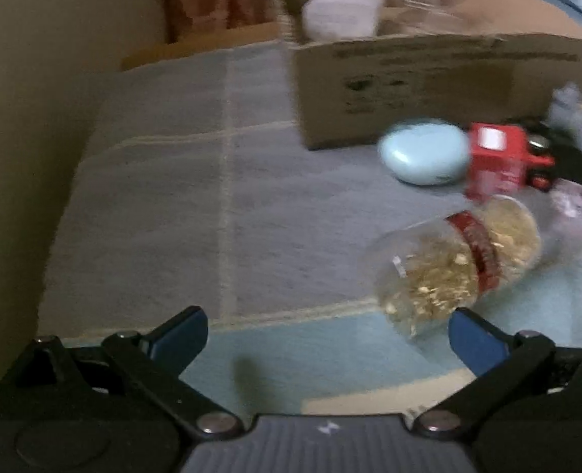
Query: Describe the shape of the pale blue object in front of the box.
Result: Rounded, like a smooth oval
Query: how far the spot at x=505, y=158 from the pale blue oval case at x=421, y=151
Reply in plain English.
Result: The distance is about 55mm.
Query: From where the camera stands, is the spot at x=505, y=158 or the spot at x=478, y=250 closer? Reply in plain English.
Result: Pretty sure it's the spot at x=478, y=250.
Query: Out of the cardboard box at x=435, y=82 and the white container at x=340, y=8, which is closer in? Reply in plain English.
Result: That would be the cardboard box.
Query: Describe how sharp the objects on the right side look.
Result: Blurry, with doubled edges
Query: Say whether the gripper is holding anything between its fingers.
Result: No, there is nothing between the gripper's fingers.
